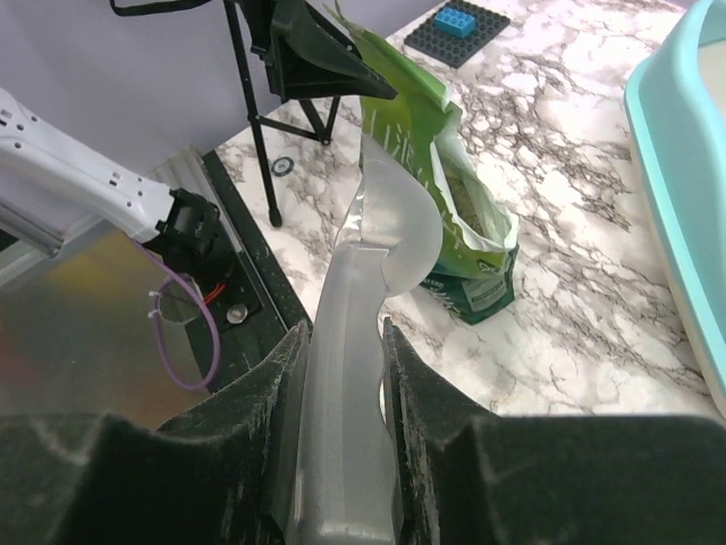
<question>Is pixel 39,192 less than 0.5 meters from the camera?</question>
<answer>nope</answer>
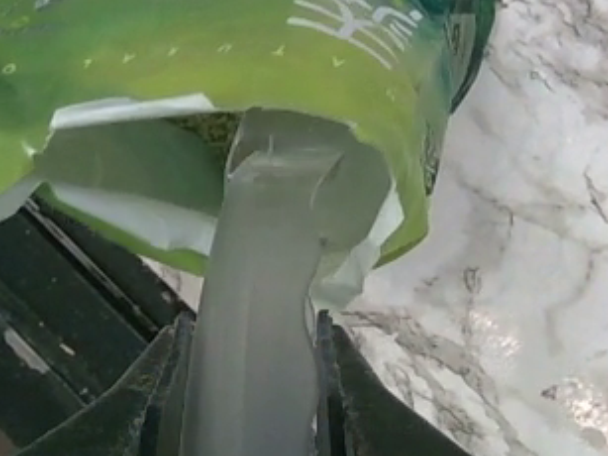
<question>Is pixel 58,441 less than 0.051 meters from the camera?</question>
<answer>nope</answer>
